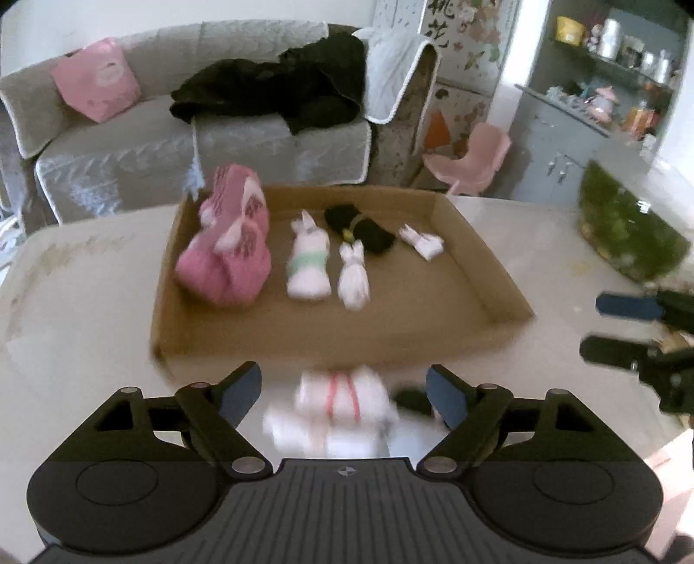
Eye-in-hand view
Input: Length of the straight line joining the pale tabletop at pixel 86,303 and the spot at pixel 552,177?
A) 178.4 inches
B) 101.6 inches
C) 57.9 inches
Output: C
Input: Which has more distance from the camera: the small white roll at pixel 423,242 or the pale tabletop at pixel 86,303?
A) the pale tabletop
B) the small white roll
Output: B
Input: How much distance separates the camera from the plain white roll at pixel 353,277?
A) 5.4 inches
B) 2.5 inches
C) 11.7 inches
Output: C
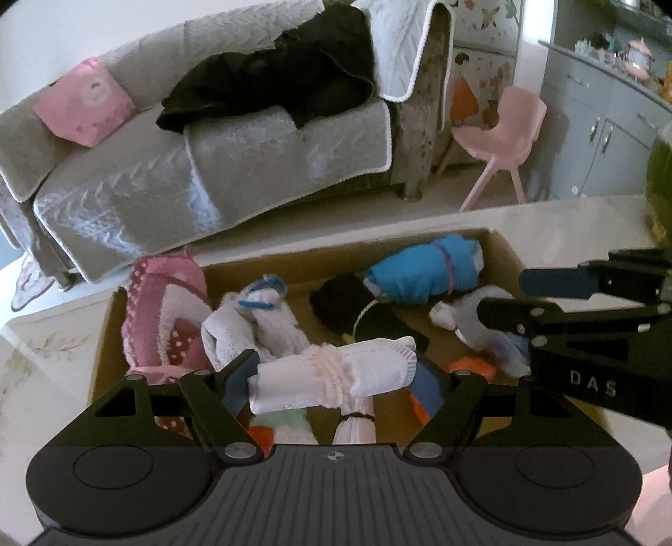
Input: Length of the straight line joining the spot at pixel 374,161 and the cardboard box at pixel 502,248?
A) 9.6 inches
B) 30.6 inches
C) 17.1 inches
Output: B
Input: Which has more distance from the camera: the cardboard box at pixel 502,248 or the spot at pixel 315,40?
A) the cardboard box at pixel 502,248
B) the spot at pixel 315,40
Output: B
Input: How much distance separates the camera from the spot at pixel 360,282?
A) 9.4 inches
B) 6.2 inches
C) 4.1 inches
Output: A
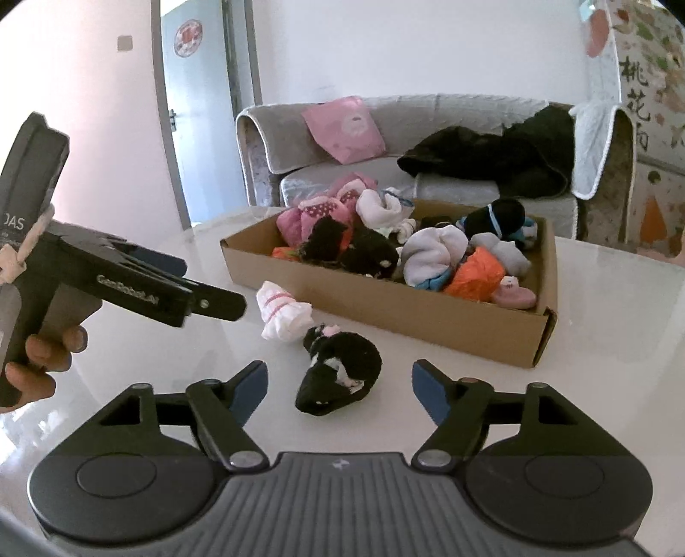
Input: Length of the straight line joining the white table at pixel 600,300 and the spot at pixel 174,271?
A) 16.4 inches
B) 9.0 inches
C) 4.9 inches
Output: A
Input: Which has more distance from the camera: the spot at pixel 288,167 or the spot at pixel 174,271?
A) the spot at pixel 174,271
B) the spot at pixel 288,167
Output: B
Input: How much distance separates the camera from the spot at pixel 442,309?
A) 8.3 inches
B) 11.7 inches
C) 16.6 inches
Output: A
